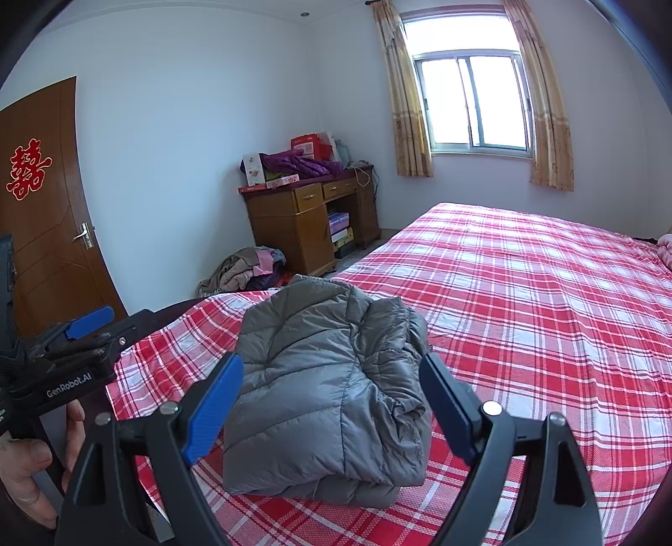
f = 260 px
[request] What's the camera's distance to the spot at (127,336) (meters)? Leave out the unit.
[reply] 0.123
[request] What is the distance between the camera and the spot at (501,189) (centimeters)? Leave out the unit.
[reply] 175.4
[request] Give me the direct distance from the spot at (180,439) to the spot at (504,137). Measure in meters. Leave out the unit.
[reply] 2.592
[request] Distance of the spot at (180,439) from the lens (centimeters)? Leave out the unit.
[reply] 6.7
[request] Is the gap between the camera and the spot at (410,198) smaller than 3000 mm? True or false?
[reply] True.
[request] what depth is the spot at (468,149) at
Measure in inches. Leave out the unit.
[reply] 71.6
